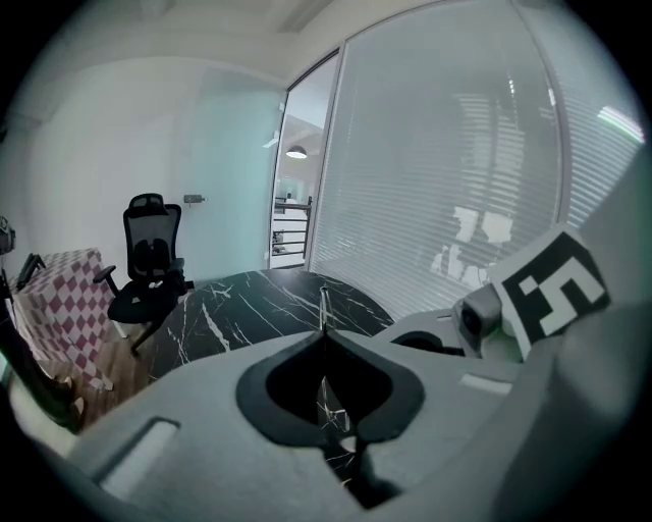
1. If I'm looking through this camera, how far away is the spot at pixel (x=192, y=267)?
1.34 meters
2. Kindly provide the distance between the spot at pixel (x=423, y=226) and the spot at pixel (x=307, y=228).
2.14 meters
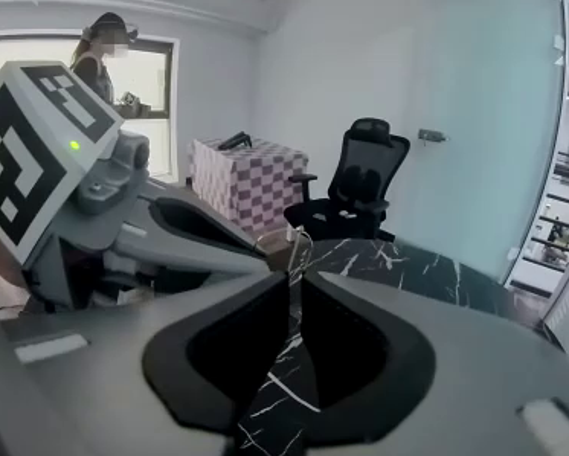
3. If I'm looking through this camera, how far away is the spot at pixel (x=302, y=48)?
1.92 meters
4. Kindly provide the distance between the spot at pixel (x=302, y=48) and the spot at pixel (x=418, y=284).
2.44 meters
